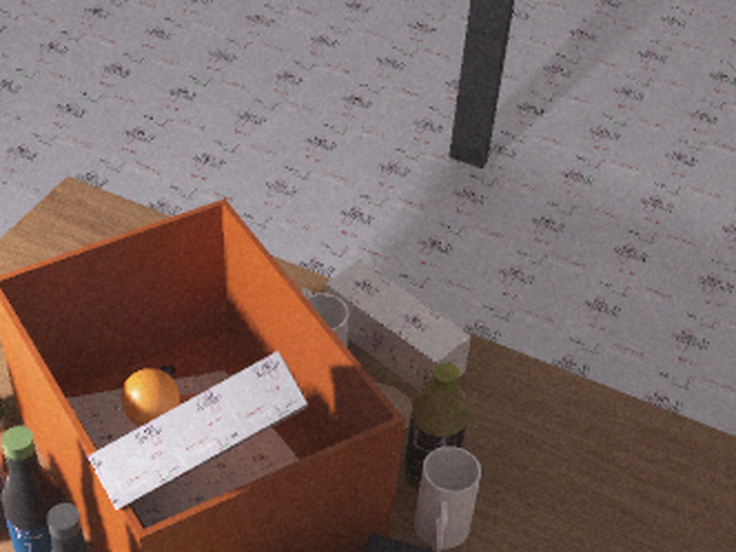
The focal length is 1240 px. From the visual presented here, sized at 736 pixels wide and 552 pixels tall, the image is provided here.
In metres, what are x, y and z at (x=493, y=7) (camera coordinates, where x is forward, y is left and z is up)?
(2.889, -0.283, 0.608)

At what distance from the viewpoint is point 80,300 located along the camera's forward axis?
147.9 cm

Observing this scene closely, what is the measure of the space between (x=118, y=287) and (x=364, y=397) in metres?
0.361

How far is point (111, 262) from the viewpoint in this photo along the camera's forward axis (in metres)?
1.469

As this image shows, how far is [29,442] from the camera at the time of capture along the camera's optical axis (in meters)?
1.215

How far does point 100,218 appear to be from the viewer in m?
1.808

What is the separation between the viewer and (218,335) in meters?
1.648

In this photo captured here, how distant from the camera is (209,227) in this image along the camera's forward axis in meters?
1.522

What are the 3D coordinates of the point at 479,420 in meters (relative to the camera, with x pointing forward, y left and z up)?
(1.575, -0.141, -0.183)

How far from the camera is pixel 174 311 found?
1.581 m

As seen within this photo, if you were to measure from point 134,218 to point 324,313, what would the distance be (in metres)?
0.365

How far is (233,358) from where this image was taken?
5.319ft

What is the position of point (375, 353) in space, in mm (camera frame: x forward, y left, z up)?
(1633, -9, -102)

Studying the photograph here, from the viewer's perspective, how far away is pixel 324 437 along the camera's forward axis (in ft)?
4.850
